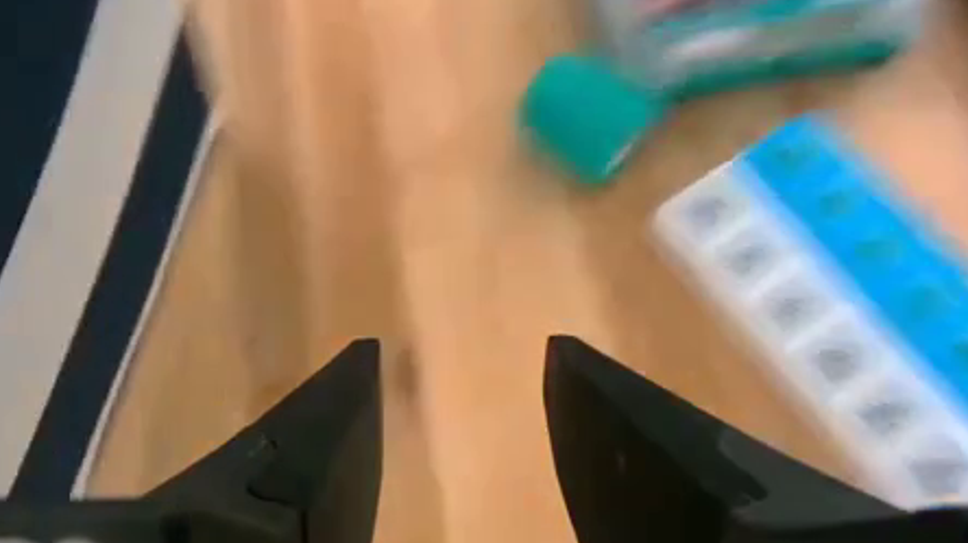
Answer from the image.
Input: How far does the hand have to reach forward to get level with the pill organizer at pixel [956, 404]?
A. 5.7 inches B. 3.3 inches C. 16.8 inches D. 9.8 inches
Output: A
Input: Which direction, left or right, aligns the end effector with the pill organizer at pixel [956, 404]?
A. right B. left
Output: A
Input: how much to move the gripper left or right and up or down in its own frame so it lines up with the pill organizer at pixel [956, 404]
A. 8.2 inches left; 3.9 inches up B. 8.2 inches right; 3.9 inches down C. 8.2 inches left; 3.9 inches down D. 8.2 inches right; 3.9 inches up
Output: B
